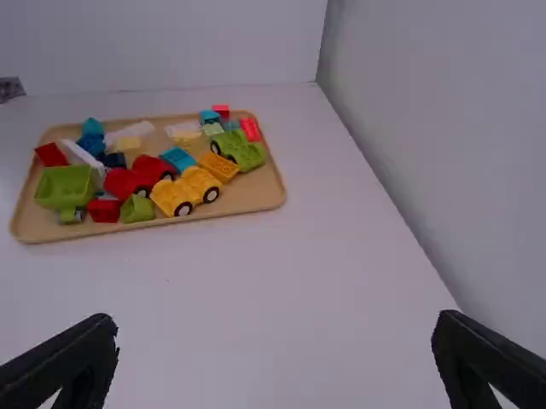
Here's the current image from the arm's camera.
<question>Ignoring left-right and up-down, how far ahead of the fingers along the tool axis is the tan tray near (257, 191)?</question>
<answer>Ignoring sideways offset, the tan tray is ahead of the fingertips along the gripper's axis by 0.416 meters.</answer>
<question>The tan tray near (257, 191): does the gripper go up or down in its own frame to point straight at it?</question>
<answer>In the gripper's own frame, pointing straight at the tan tray near (257, 191) requires the gripper to move down.</answer>
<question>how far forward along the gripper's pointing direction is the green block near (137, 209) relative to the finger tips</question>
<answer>Projected onto the approach axis, the distance from the fingertips to the green block near (137, 209) comes to 0.333 meters.</answer>
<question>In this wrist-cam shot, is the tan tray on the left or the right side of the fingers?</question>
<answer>To line up with the tan tray, the gripper must shift left.</answer>
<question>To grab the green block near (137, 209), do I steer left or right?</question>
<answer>Compared with the jaws, the green block near (137, 209) is off to the left.</answer>
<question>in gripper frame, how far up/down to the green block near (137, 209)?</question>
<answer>The gripper's vertical error to the green block near (137, 209), expressed in its own frame, is 0.124 meters down.</answer>
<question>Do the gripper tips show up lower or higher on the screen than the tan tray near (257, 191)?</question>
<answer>In the camera image, the gripper tips appear lower than the tan tray near (257, 191).</answer>
